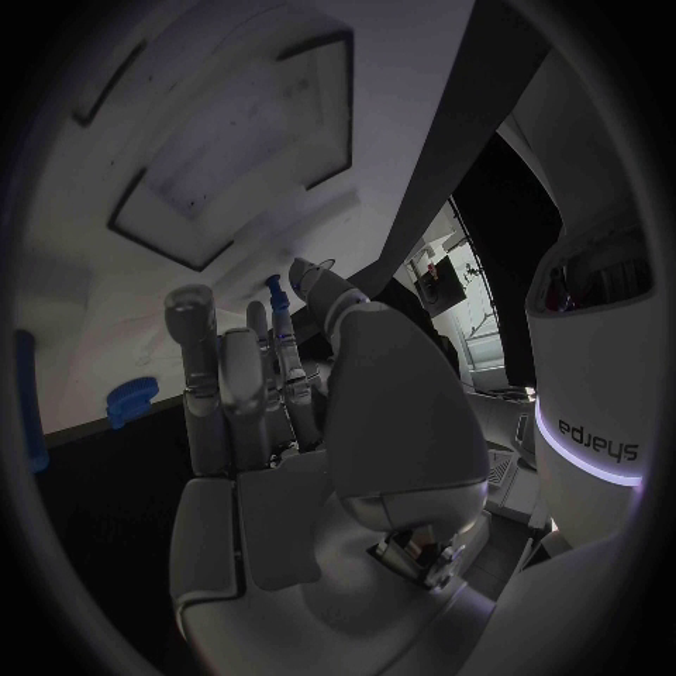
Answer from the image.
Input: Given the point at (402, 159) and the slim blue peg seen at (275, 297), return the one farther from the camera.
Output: slim blue peg seen at (275, 297)
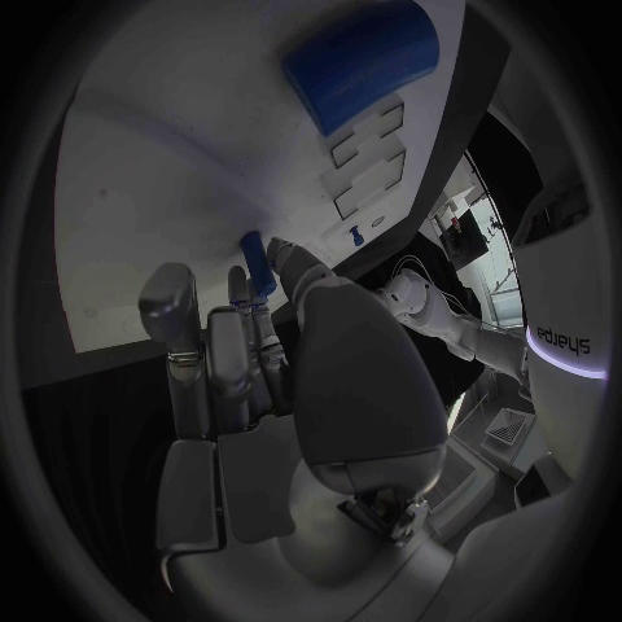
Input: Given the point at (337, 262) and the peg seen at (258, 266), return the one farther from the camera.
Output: point at (337, 262)
